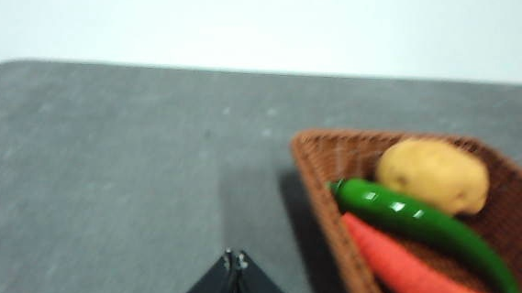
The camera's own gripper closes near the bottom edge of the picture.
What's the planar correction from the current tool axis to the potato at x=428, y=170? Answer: 158 mm to the right, then 42 mm down
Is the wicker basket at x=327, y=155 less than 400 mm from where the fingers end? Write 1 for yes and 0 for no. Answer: 1
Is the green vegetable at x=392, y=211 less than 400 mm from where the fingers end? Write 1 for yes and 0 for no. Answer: 1
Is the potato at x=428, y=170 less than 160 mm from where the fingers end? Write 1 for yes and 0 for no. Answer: 0
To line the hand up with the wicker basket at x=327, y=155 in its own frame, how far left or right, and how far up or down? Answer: 86 mm to the right, then 45 mm down
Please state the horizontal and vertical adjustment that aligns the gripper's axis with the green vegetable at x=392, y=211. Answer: 124 mm to the right, then 69 mm down
